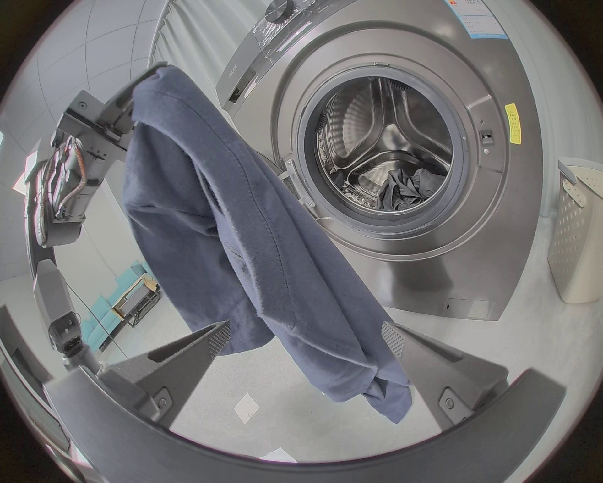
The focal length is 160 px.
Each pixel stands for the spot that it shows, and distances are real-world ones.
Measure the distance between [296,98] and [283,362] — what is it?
751mm

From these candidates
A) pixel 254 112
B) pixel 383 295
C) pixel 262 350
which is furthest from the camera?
pixel 262 350

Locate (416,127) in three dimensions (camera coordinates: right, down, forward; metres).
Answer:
(0.332, -0.331, 0.351)

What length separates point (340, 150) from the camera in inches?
21.95

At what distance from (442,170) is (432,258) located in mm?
314

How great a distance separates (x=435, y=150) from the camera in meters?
0.364

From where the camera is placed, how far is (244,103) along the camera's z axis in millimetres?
307

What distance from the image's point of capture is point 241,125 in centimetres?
36.1

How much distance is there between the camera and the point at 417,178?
14.42 inches

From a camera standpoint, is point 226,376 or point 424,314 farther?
point 226,376

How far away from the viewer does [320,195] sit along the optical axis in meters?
0.380

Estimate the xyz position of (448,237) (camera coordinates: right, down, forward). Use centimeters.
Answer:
(27.5, -0.6, 24.3)

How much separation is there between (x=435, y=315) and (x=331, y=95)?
0.600 m

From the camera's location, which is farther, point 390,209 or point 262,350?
point 262,350

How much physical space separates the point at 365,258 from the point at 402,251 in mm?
103

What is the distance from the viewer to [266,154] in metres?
0.386

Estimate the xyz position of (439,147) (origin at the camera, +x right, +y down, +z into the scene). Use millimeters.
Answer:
(410, -280, 351)

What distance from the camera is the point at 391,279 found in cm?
39.7

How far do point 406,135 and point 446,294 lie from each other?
1.491ft

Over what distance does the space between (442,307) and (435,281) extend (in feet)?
0.366

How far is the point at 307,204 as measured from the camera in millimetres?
423

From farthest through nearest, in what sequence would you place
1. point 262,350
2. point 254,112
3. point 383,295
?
point 262,350 > point 383,295 > point 254,112
